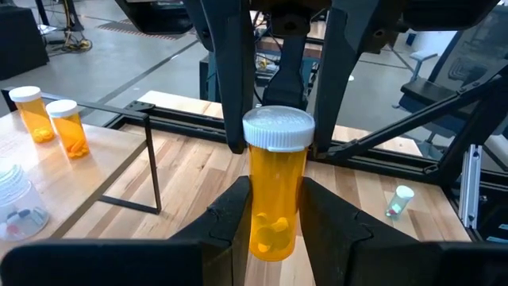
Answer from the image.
A person facing the same way as the camera: which side of the yellow pill bottle seen at (278, 125) is the yellow medicine bottle seen at (62, 110) on for them, right or left? left
In a horizontally flipped copy of this photo, which side would the yellow pill bottle seen at (278, 125) be on compared with the yellow medicine bottle seen at (62, 110), left or right? left
